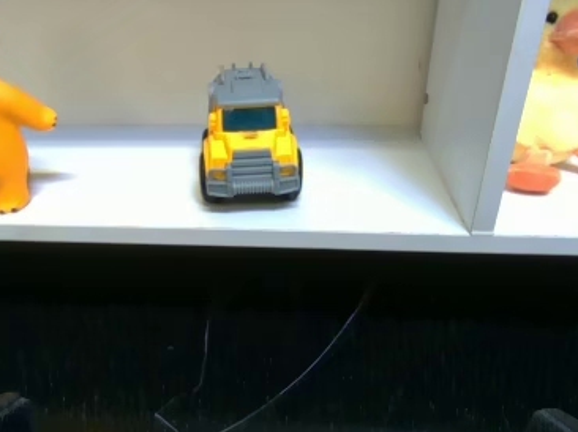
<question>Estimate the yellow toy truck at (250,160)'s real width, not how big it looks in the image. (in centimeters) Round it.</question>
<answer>I'd say 5 centimeters.</answer>
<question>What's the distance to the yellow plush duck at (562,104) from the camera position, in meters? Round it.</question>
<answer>0.32 meters, roughly.</answer>
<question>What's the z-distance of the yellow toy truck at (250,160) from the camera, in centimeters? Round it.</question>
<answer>Depth: 30 centimeters.</answer>
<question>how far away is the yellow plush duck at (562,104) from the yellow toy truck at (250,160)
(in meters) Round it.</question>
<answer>About 0.21 meters, straight-line.</answer>
